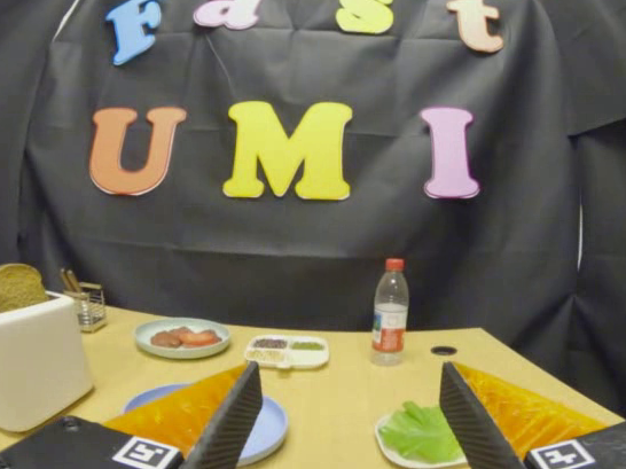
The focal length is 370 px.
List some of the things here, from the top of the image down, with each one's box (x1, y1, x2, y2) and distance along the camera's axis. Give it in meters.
yellow letter: [222, 101, 352, 201]; 1.047 m
orange letter: [89, 107, 187, 196]; 0.915 m
plastic bottle: [371, 258, 409, 366]; 0.637 m
metal utensil holder: [66, 282, 107, 334]; 0.594 m
white plate: [244, 334, 330, 369]; 0.610 m
blue plate: [124, 384, 288, 467]; 0.347 m
green lettuce: [379, 400, 462, 463]; 0.343 m

